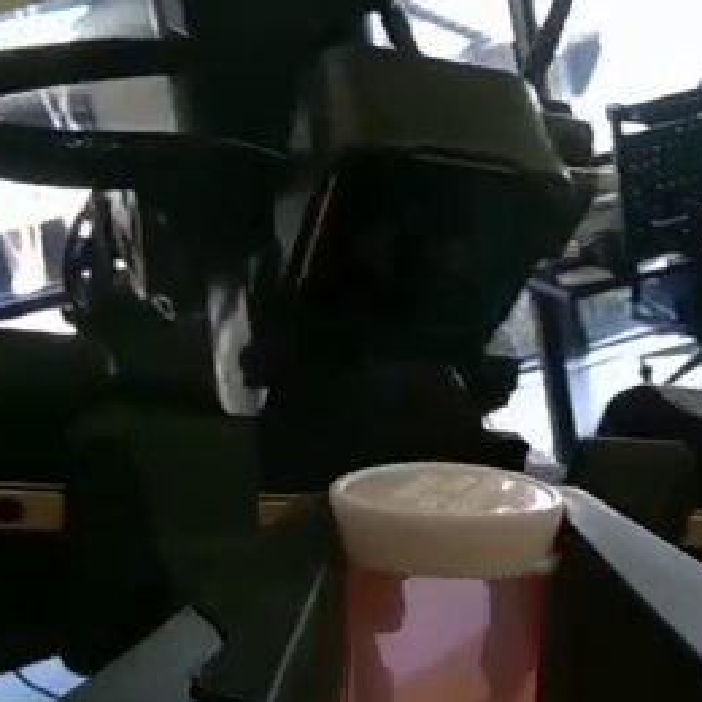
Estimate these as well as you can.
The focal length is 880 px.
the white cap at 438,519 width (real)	2.4 cm
